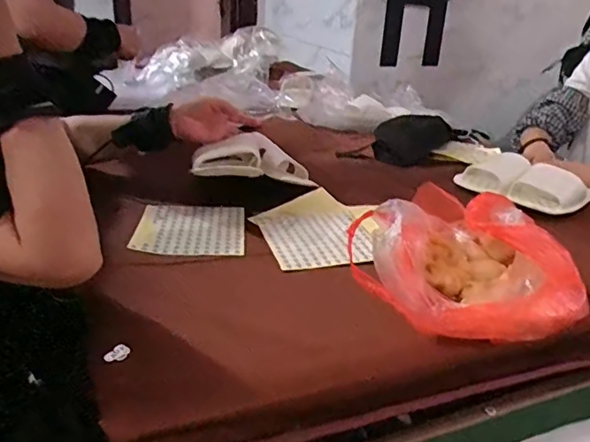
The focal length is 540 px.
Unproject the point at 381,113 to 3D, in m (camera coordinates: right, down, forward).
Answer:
(0.223, -0.277, 1.380)

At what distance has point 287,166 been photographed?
970mm

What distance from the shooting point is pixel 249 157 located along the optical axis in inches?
33.67

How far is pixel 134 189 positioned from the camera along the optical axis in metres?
0.977

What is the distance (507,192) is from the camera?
972 millimetres

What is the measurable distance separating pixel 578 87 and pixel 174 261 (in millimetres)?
1118

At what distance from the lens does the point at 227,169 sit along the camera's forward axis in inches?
33.26

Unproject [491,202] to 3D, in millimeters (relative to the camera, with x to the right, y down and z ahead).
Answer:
(203, -19, 555)

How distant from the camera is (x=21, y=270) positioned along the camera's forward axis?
0.581m

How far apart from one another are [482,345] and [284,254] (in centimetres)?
27.8

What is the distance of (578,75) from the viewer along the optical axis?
1327 millimetres

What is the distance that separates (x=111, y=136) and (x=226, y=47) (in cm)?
98.8

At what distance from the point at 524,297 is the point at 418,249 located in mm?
124

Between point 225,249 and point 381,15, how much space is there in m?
1.936

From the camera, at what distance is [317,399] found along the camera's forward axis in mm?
515

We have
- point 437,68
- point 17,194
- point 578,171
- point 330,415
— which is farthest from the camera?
point 437,68

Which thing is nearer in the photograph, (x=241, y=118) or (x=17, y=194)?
(x=17, y=194)

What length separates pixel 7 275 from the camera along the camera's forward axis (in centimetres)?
58.2

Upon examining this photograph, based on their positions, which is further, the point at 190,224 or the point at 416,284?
the point at 190,224

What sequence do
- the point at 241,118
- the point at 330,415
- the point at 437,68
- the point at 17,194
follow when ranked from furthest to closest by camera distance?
the point at 437,68 → the point at 241,118 → the point at 330,415 → the point at 17,194

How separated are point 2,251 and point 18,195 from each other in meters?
0.105

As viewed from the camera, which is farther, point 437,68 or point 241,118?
point 437,68

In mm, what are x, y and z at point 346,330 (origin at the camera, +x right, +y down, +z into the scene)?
(68, 145, 709)
